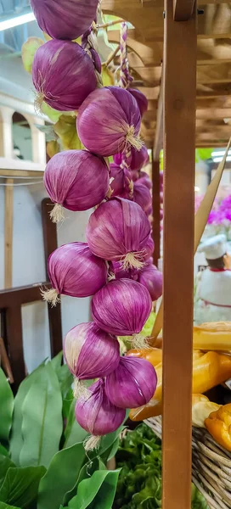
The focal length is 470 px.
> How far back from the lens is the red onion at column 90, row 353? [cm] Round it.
54
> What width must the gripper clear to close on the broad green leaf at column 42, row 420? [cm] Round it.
7
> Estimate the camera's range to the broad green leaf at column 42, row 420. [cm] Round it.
85
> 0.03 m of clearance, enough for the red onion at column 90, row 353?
nope
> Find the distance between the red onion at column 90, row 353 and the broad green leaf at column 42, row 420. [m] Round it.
0.38
